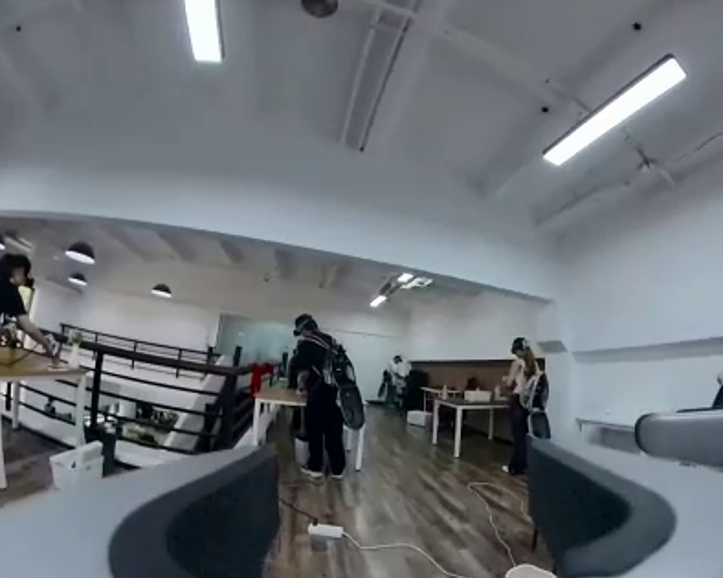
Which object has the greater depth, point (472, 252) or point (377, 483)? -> point (472, 252)
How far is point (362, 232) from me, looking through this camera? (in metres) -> about 2.9 m
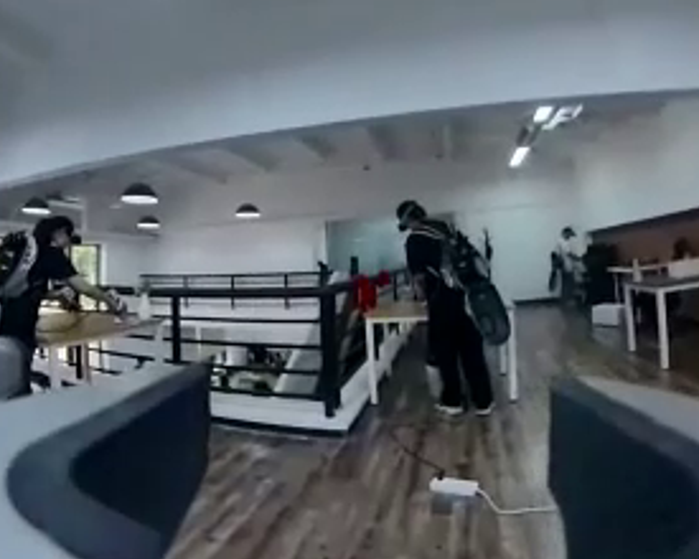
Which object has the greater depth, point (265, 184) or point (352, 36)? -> point (265, 184)
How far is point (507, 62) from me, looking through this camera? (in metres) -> about 2.3 m
